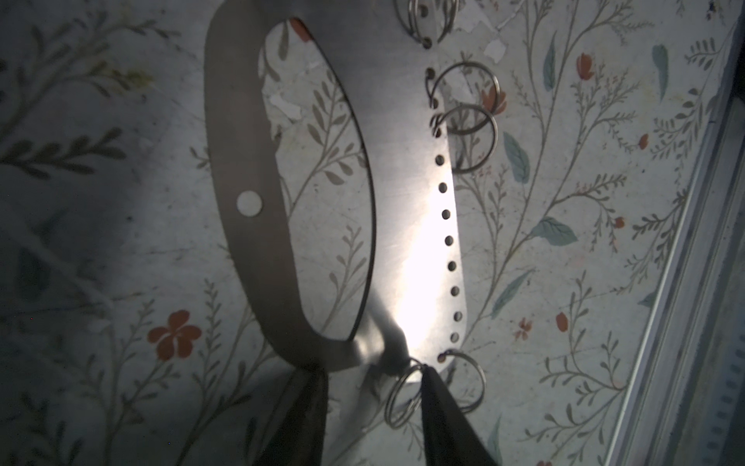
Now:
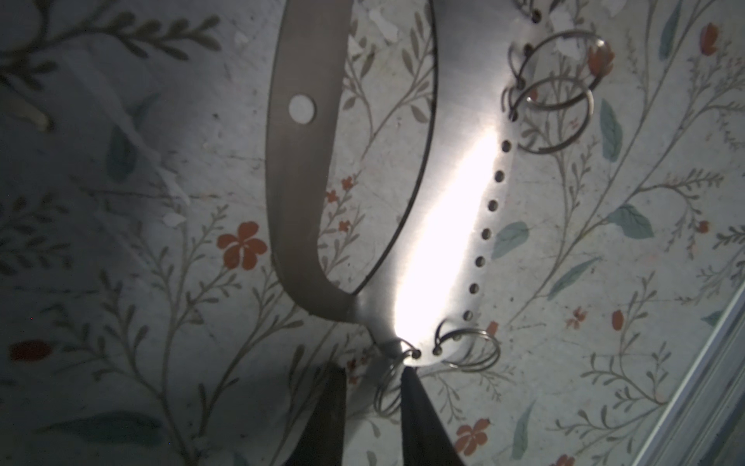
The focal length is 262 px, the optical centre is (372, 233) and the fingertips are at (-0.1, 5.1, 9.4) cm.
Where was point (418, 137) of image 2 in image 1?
[338, 198]
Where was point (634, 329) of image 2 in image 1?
[579, 326]
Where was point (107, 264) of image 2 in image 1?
[28, 385]
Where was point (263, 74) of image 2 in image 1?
[174, 172]
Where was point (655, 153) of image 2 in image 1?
[562, 168]
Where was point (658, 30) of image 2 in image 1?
[539, 67]
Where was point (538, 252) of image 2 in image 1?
[474, 277]
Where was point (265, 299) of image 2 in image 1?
[207, 383]
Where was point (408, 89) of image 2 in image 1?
[319, 158]
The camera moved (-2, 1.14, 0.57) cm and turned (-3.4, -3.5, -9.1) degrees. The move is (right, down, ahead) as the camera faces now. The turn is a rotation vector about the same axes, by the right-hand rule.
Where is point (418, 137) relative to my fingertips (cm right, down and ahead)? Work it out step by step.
Match in image 1: (338, 198)
Lens distortion: small
With the camera's turn undone = (338, 198) rotated by (3.4, 3.5, 9.1) degrees = (361, 179)
Shift in x = 361 - 418 = -57 px
Pixels from centre = 361 - 372 = -11 px
Depth = (focal length × move right - pixels from centre × move ahead) / shift = (262 × (-2) - (-11) × 0.57) / (-57) = (-524 - (-6.27)) / (-57) = -517.73 / (-57) = 9.1 cm
Right of the camera ≈ 1.6 cm
Down from the camera ≈ -3.1 cm
Offset = (right, down, depth) - fingertips = (1.6, -3.1, 9.1) - (-0.1, 5.1, 9.4) = (1.7, -8.2, -0.3) cm
Between the fingers? no
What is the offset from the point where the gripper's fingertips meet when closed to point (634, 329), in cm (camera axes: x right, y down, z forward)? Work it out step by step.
Match in image 1: (579, 326)
Lens distortion: small
With the camera's turn undone = (579, 326) rotated by (3.4, 3.5, 9.1) degrees = (584, 346)
Shift in x = 584 - 634 = -50 px
Pixels from centre = 584 - 372 = 212 px
Depth = (focal length × move right - pixels from centre × move ahead) / shift = (262 × (-2) - 212 × 0.57) / (-50) = (-524 - 120.84) / (-50) = -644.84 / (-50) = 12.9 cm
Right of the camera ≈ 13.0 cm
Down from the camera ≈ 4.4 cm
Offset = (right, down, depth) - fingertips = (13.0, 4.4, 12.9) - (-0.1, 5.1, 9.4) = (13.1, -0.7, 3.5) cm
Between the fingers? no
